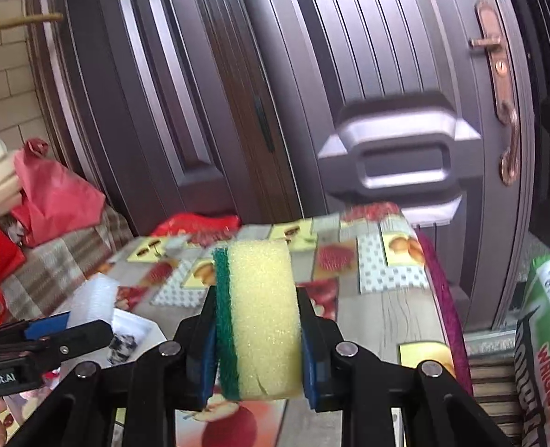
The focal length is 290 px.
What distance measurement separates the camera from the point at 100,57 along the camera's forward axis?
800 mm

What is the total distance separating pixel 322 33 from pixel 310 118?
264 mm

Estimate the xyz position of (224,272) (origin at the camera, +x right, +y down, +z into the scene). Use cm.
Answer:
(-1.7, 1.6, 9.3)

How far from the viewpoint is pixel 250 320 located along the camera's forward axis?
8.3 cm

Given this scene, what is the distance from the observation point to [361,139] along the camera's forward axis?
2.561 feet

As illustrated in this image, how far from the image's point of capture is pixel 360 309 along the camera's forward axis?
388 millimetres

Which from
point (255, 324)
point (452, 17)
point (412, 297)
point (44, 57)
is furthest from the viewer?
point (44, 57)

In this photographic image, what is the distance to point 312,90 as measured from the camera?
2.492ft

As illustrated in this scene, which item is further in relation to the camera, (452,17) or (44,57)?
(44,57)

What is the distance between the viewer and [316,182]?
887 millimetres

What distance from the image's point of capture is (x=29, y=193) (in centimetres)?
60.1

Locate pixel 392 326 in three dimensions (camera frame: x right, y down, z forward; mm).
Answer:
(157, 136, 340)

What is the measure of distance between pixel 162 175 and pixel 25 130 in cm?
68.1

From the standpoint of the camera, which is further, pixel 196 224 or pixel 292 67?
pixel 196 224

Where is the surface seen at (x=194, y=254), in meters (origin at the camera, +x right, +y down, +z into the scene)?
(-0.199, 0.077, 0.683)

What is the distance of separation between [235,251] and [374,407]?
6.5 centimetres

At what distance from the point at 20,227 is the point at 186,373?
3.359ft

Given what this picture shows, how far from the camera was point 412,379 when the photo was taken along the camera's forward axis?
0.208ft

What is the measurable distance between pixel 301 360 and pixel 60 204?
903mm

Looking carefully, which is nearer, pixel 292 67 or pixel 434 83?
pixel 434 83

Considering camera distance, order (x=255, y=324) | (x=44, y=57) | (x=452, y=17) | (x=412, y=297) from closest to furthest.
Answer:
(x=255, y=324)
(x=412, y=297)
(x=452, y=17)
(x=44, y=57)

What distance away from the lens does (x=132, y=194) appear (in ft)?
3.194

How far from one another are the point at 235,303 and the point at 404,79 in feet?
2.628
